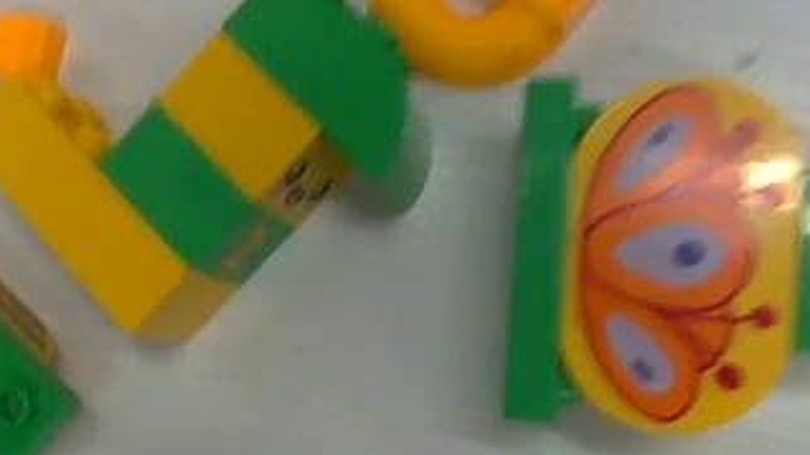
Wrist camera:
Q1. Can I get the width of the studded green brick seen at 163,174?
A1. approx. 1.8 centimeters

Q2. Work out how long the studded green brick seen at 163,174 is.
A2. approx. 3.9 centimeters

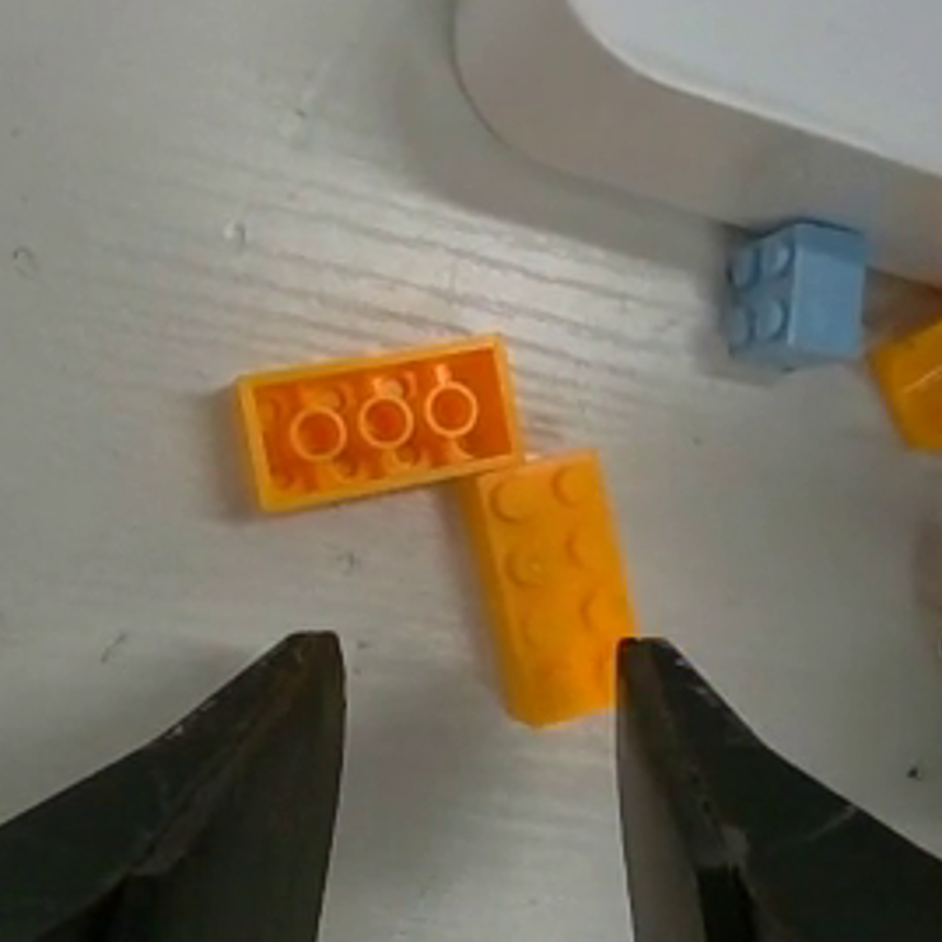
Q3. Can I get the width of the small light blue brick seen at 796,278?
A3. approx. 1.7 centimeters

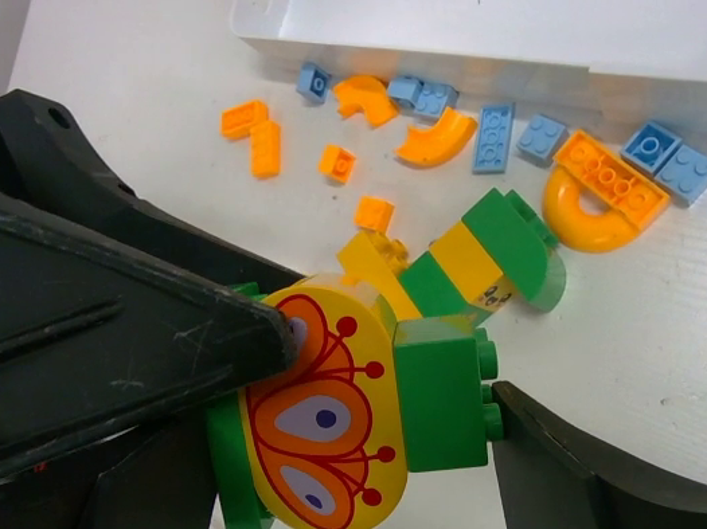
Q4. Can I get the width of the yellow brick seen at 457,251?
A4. approx. 1.8 centimeters

